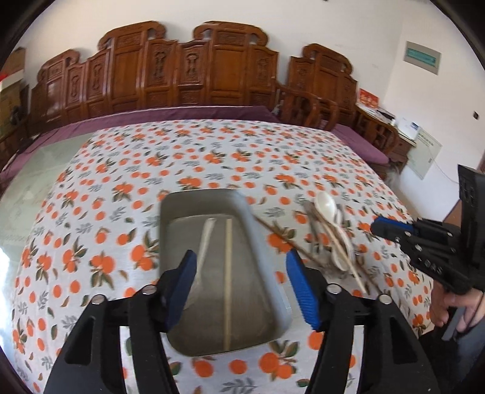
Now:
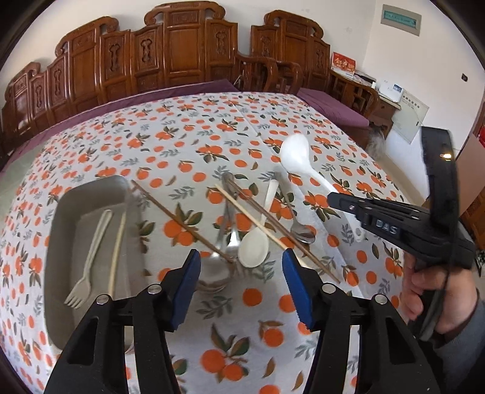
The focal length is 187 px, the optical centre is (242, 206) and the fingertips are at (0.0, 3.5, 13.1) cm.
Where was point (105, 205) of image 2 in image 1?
[204, 213]
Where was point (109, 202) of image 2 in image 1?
[210, 211]
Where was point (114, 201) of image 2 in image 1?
[216, 210]
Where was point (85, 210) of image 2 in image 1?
[181, 215]
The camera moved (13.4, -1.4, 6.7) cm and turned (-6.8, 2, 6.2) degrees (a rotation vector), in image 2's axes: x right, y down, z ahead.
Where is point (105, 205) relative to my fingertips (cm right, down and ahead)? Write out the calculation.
In image 1: (204, 213)
Lens distortion: too large to triangulate
Depth ~ 22.5 cm
Right of the camera ~ -20.6 cm
Down from the camera ~ 0.0 cm
From the fingertips = (right, down, depth) - fingertips = (-20.6, 0.0, 22.5) - (0.0, 3.5, 13.1) = (-20.6, -3.5, 9.4) cm
Is that point where the fingertips would close? no
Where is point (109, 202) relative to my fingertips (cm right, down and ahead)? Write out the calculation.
In image 1: (210, 211)
Lens distortion: too large to triangulate
Depth ~ 22.5 cm
Right of the camera ~ -19.6 cm
Down from the camera ~ -0.5 cm
From the fingertips = (right, down, depth) - fingertips = (-19.6, -0.5, 22.5) - (0.0, 3.5, 13.1) = (-19.6, -4.0, 9.4) cm
Is that point where the fingertips would close? no
